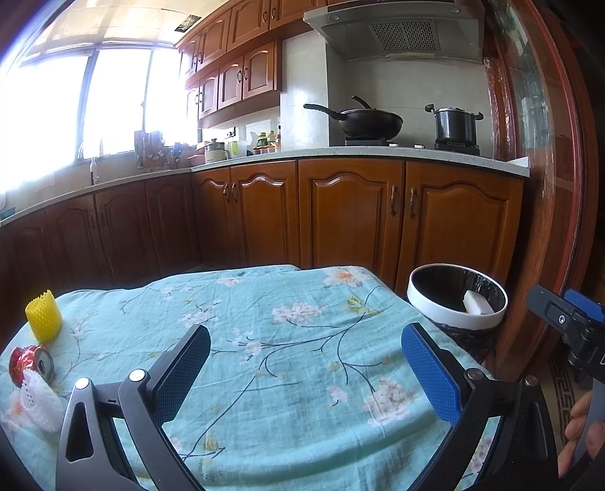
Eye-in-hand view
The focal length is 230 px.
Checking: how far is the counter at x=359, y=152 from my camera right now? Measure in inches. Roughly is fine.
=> 31 inches
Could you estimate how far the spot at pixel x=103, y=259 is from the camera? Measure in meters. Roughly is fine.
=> 0.99 meters
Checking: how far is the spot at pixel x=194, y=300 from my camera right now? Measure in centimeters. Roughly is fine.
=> 38 centimeters
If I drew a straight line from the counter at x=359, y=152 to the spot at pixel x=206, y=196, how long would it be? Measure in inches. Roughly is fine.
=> 39 inches
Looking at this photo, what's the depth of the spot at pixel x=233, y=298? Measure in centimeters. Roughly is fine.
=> 39 centimeters
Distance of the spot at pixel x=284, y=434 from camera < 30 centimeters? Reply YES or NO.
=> YES
